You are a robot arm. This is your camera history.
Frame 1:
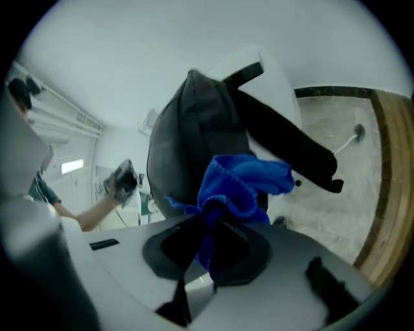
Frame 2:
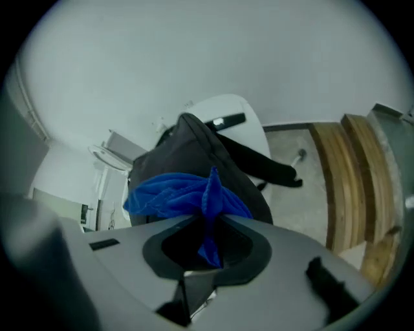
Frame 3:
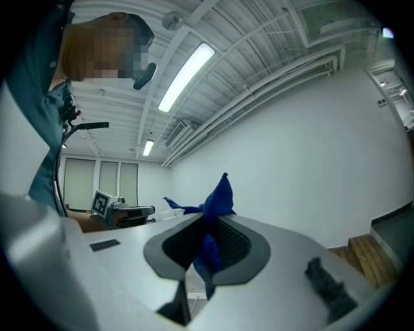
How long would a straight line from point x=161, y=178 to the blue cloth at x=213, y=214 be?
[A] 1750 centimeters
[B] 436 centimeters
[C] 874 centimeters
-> [B] 436 centimeters
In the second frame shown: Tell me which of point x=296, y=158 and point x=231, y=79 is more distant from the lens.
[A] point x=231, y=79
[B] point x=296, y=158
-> [B] point x=296, y=158
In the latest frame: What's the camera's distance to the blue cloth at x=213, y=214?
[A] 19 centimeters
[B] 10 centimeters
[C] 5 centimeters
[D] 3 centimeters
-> [B] 10 centimeters
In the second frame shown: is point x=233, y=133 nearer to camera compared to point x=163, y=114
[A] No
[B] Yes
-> [B] Yes
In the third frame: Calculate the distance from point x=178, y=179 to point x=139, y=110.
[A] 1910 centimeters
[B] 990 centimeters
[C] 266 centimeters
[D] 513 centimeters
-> [C] 266 centimeters
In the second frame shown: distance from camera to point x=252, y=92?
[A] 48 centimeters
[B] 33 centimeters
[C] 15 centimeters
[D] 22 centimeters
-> [A] 48 centimeters
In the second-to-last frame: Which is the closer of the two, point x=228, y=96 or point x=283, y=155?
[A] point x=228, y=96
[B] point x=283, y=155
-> [A] point x=228, y=96
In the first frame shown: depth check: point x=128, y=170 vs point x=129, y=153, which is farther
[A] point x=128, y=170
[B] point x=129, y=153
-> [B] point x=129, y=153
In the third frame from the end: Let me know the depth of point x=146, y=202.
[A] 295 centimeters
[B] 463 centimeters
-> [A] 295 centimeters
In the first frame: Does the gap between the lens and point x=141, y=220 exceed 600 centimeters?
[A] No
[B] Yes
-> [A] No
